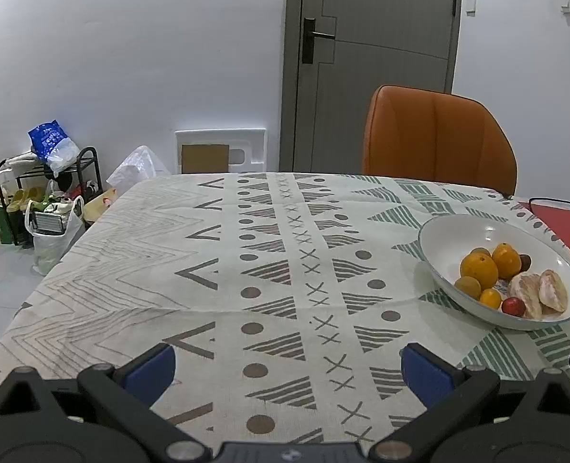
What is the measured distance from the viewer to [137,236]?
1.361ft

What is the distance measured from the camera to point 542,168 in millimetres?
1046

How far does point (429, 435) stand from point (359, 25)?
1833 mm

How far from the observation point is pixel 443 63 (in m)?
1.60

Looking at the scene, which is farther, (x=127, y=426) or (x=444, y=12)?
(x=444, y=12)

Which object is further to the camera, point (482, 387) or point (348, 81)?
point (348, 81)

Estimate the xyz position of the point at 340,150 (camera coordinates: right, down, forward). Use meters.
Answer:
(0.287, -0.424, 1.813)

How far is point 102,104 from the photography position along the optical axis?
161.9cm

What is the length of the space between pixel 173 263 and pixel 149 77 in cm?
157.7

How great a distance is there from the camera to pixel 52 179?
1.60 meters

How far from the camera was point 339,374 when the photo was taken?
0.25 metres

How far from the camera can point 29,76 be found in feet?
4.83

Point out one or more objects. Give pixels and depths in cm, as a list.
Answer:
- rack (80, 165): 162.8 cm

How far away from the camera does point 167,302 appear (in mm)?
308

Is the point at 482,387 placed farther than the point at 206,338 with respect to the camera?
No

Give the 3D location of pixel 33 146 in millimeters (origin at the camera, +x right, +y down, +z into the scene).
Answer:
(-1285, -466, 1453)

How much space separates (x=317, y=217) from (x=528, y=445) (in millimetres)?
421

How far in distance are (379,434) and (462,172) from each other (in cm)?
85.8
